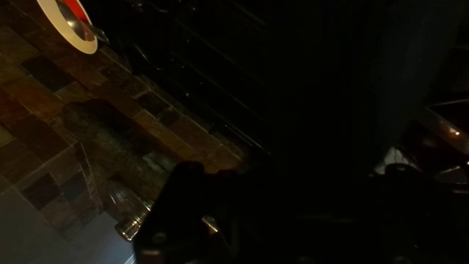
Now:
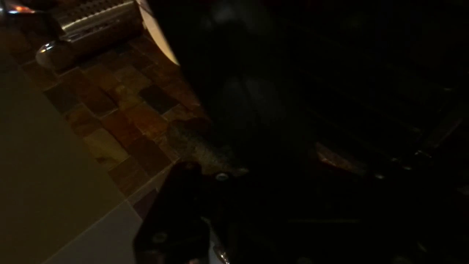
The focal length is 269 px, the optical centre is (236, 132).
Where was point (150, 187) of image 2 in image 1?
[43, 172]
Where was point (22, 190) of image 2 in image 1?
out of view
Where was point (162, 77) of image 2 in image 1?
[53, 48]
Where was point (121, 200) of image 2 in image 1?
[7, 188]
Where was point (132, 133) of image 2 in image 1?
[16, 112]
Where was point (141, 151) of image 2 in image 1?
[30, 133]
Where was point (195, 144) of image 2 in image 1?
[96, 130]
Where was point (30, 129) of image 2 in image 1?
out of view
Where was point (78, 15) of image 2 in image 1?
out of view
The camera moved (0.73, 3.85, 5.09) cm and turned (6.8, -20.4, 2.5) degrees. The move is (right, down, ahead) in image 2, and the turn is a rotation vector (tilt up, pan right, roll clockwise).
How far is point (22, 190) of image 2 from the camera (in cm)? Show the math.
Match in image 1: out of view, so can't triangulate
Depth ≈ 45.7 cm
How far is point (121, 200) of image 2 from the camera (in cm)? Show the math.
Match in image 1: (7, 188)
Lens distortion: small
Without the rotation = (7, 188) rotated by (-6.8, 20.4, -2.5) degrees = (137, 215)
Parallax in x = 137 - 121 = 16 px
Pixels from centre = 137 - 236 = -99 px
Depth = (focal length × move right - pixels from centre × move ahead) / parallax = (269 × 0.73 - (-99) × 5.09) / 16 = (196.37 - (-503.91)) / 16 = 700.28 / 16 = 43.8 cm
